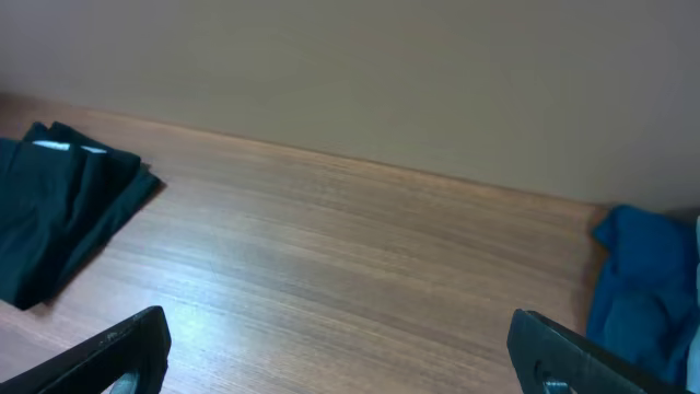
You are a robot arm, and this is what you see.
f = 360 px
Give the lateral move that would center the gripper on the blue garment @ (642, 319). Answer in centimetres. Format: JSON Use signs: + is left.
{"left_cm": -30.2}
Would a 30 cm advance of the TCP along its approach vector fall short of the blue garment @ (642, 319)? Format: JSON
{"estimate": false}
